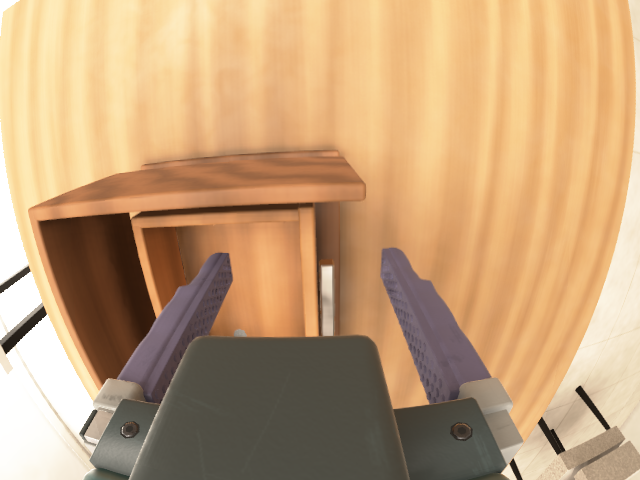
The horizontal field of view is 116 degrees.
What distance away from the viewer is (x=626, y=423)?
1976mm

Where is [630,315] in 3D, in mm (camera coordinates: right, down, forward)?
(2102, 511, 1365)

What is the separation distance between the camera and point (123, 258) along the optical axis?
21.4cm

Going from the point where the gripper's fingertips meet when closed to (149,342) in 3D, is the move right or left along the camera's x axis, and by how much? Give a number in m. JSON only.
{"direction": "left", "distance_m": 0.049}

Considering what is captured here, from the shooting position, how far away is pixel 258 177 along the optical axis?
0.140 metres

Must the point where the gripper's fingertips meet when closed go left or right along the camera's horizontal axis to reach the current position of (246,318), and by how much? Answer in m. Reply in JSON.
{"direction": "left", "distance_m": 0.061}

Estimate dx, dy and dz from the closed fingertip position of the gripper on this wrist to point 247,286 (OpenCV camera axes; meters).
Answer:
(-0.057, 0.028, 0.106)

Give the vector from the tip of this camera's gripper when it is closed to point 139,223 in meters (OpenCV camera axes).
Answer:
(-0.109, -0.024, 0.014)

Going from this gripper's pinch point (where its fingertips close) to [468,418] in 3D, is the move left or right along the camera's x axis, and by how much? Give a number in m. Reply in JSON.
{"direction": "right", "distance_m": 0.038}

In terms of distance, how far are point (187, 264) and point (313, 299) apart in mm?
134

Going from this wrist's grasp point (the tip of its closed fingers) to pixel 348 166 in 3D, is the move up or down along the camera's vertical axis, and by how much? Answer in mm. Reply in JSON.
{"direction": "up", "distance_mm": 52}

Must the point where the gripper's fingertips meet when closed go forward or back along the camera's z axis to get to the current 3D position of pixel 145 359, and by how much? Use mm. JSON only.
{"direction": "back", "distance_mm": 85}

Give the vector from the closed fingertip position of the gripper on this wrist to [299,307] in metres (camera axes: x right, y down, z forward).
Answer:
(-0.011, 0.048, 0.114)

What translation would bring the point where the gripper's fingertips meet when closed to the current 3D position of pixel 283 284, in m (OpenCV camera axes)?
(-0.024, 0.026, 0.105)

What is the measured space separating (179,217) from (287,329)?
15.8cm

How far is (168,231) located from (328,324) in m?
0.145

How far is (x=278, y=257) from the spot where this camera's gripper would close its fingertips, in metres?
0.100

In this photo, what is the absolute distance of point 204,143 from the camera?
0.256 meters

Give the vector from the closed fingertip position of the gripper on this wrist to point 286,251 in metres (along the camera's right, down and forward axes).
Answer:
(-0.020, -0.004, 0.094)

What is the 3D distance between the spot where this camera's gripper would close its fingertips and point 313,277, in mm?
26
